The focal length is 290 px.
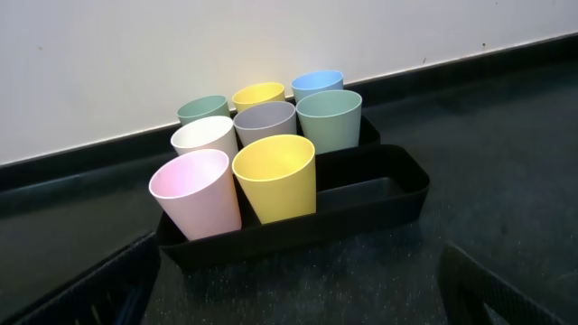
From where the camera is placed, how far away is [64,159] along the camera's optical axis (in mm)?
524

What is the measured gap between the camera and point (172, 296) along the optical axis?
271 mm

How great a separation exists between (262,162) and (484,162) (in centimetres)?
25.7

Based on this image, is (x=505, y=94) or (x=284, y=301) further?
(x=505, y=94)

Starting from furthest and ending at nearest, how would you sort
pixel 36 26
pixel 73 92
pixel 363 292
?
pixel 73 92 > pixel 36 26 > pixel 363 292

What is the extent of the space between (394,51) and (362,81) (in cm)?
7.0

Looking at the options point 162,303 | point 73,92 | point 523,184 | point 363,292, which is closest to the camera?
point 363,292

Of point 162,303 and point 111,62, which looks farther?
point 111,62

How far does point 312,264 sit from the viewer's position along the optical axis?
0.885 feet

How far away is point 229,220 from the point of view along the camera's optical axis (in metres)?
0.286

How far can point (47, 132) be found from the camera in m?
0.516

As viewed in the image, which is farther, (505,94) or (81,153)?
(81,153)

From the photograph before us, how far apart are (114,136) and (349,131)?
42.8 centimetres

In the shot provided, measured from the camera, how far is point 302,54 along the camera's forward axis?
1.577 ft

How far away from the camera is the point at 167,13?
0.437 meters

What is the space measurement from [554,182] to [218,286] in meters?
0.345

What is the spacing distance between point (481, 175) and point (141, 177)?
0.477m

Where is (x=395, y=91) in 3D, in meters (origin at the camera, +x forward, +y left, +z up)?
(0.508, -0.196, 0.125)

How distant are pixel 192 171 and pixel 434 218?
9.73 inches

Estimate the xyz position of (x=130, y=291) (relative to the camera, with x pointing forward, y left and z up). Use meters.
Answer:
(0.083, 0.044, -0.037)

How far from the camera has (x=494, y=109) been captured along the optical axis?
42.7cm

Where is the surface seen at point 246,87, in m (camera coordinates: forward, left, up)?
(0.500, 0.062, 0.130)

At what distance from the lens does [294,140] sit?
0.288 metres
